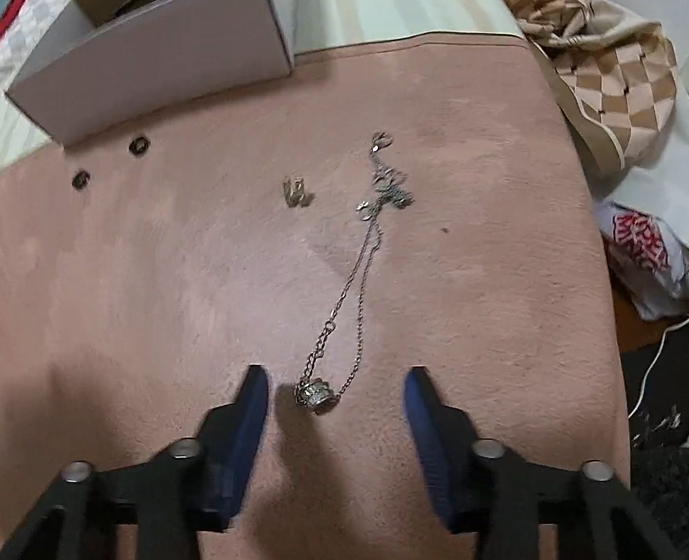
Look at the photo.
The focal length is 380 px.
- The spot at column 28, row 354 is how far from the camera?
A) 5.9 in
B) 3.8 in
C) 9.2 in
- A) 5.9 in
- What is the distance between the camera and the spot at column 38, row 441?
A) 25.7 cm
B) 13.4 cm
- B) 13.4 cm
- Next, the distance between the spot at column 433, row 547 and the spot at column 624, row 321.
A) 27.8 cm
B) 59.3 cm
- B) 59.3 cm
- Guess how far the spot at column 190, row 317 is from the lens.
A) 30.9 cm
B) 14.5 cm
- B) 14.5 cm
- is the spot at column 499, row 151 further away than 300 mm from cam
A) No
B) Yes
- A) No
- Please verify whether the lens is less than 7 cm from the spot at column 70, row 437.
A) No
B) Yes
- A) No
